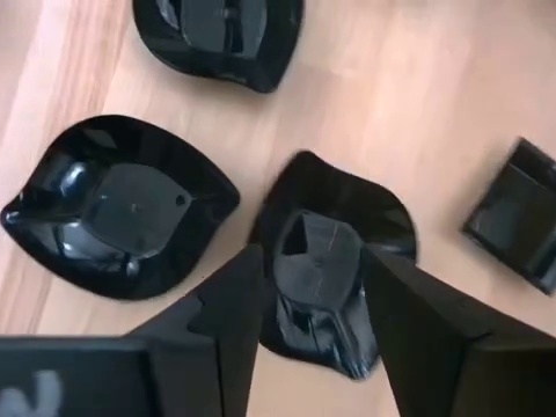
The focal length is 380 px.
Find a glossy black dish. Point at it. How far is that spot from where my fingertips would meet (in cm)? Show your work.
Where the fingertips would meet: pixel (314, 273), depth ≈ 10.9 cm
Glossy black dish: pixel (119, 209), depth ≈ 19.8 cm
Forward = object depth - fingertip depth = 19.8 - 10.9 = 8.9 cm
Right of the fingertips ≈ -9.4 cm
Down from the fingertips ≈ -1.8 cm
Total distance = sqrt(forward^2 + right^2 + down^2) = sqrt(8.9^2 + (-9.4)^2 + (-1.8)^2) = 13.1 cm
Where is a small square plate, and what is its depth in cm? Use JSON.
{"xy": [534, 219], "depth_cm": 20.8}
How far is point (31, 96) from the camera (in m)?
0.201
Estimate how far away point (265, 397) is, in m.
0.204
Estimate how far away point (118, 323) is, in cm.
20.1
